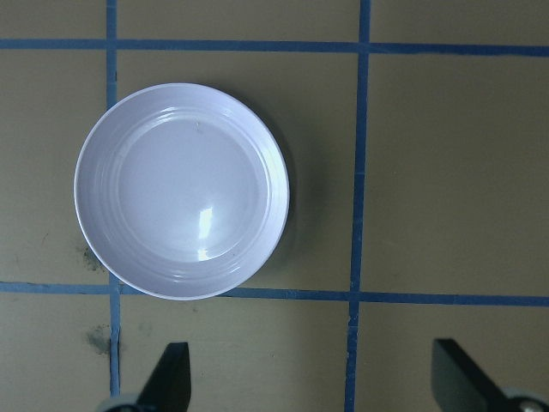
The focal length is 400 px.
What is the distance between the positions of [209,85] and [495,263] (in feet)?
1.075

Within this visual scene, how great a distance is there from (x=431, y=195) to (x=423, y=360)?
0.546 feet

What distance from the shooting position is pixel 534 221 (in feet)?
1.257

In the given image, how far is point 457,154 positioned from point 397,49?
115 mm

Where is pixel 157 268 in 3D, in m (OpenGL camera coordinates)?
(-0.120, -0.064, -0.390)

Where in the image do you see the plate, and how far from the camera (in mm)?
[182,191], 389 mm

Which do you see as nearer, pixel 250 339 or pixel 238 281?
pixel 238 281

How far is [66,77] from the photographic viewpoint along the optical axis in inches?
15.23

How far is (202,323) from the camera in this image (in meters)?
0.401

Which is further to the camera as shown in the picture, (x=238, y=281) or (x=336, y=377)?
(x=336, y=377)

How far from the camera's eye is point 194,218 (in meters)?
0.391

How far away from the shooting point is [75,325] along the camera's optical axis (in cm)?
40.6

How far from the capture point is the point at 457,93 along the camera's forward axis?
37.6cm

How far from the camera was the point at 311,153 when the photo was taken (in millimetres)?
385

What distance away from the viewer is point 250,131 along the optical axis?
1.226 ft

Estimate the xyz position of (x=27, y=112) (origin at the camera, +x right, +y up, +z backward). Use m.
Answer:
(-0.249, 0.091, -0.391)

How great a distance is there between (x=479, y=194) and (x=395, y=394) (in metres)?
0.217
